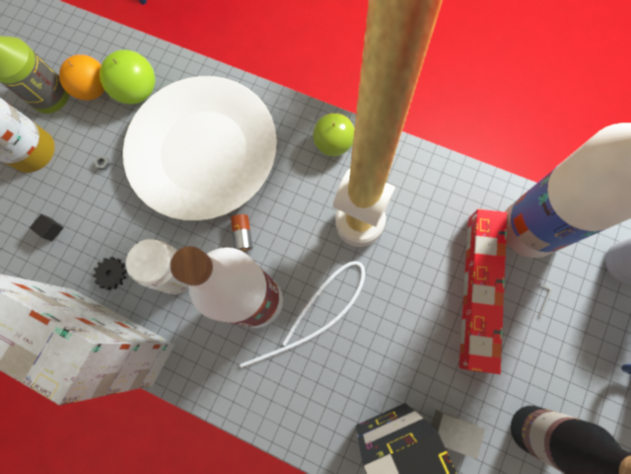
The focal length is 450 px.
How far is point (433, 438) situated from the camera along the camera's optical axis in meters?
0.405

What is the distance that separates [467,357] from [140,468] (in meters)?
1.168

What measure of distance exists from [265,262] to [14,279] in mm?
311

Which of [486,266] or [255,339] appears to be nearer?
[486,266]

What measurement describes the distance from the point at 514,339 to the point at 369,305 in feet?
0.662

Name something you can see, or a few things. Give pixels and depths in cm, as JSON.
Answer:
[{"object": "jar", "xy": [154, 267], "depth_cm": 56.5}, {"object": "box", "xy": [483, 292], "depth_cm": 59.3}, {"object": "gear", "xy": [114, 276], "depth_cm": 66.4}, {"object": "block", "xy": [458, 434], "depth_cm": 55.7}]

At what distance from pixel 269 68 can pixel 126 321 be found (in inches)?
48.54

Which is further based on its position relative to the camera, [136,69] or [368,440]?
[136,69]

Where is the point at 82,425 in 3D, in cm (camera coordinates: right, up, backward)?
(-70.7, -57.0, -137.9)

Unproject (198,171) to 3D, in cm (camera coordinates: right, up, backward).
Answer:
(-18.0, 10.1, -70.1)

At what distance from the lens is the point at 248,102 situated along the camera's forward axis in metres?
0.708

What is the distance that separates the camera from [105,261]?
67.0 centimetres

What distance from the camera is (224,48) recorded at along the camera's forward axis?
165.8cm

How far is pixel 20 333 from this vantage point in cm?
44.1

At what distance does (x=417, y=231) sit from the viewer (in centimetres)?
66.5

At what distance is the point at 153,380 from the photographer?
62.7 centimetres

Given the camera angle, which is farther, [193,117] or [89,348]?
[193,117]

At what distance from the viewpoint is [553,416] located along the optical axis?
1.701 feet
